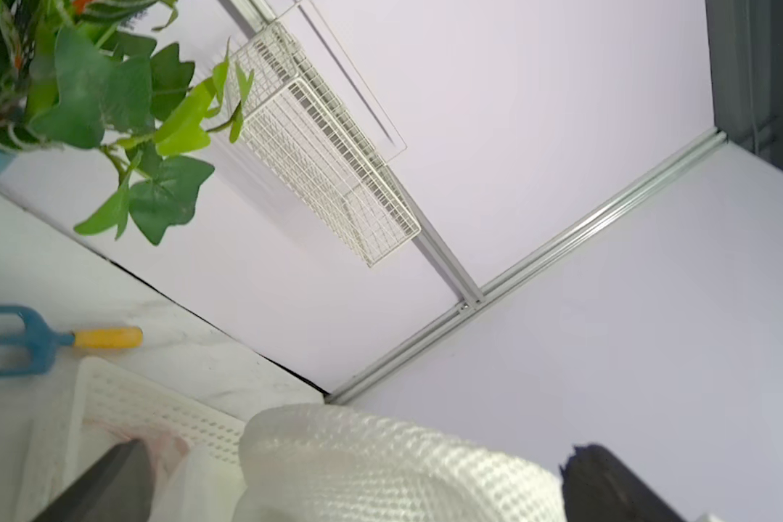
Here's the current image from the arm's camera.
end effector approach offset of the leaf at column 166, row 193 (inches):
9.1
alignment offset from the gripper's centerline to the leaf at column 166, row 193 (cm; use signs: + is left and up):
(13.4, -6.0)
